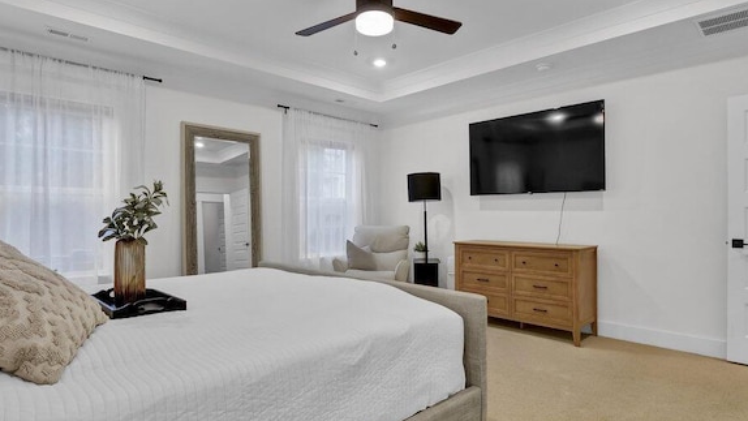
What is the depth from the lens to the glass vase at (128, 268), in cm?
180.4
